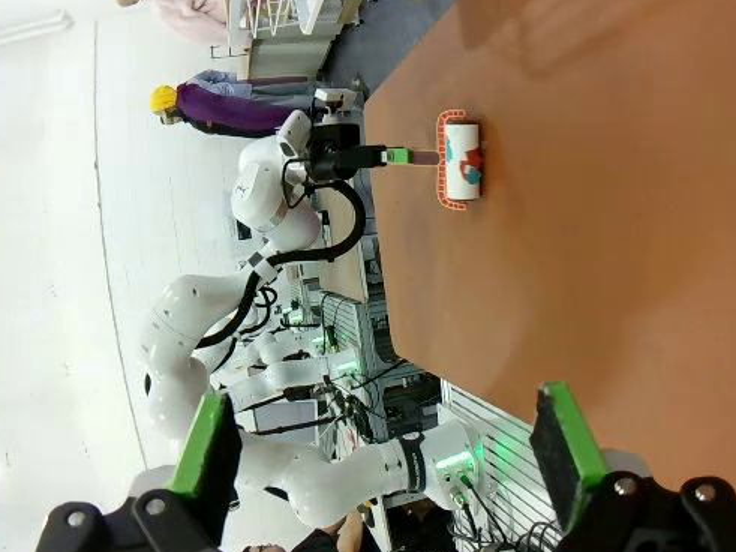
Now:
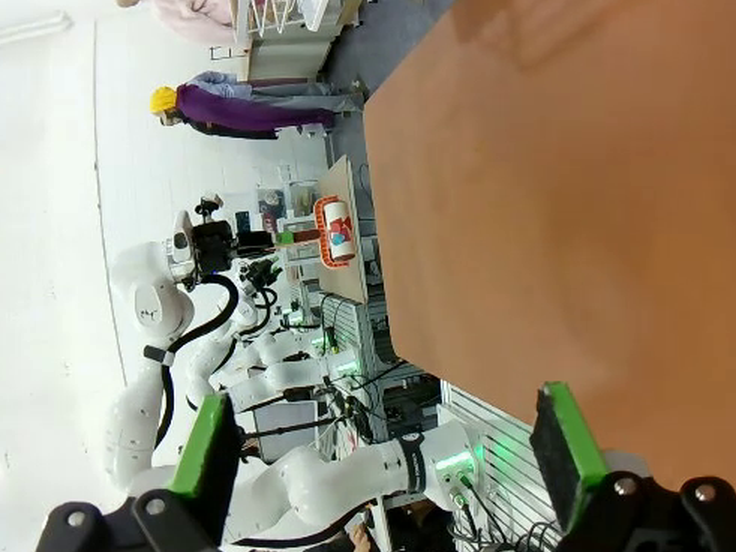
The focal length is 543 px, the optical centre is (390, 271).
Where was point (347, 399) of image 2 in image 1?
[347, 398]
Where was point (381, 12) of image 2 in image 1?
[381, 11]
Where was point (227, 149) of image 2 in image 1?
[227, 148]
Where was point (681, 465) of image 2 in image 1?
[681, 466]
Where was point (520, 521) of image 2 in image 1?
[521, 520]
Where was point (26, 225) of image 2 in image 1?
[26, 225]
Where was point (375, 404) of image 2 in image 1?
[375, 403]
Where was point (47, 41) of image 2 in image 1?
[47, 40]
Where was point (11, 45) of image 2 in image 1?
[11, 45]
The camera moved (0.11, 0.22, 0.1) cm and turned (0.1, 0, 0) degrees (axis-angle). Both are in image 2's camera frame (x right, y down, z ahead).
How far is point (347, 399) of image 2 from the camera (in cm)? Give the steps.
Same point in image 1: (347, 398)
Lens distortion: small
Without the rotation = (347, 398) rotated by (-0.1, 0, 0) degrees = (347, 399)
Parallax in x = 347 − 347 = 0 px, too small to triangulate
Depth ≈ 232.0 cm
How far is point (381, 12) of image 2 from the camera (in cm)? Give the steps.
Same point in image 1: (381, 11)
Lens distortion: too large to triangulate
Depth ≈ 295.3 cm
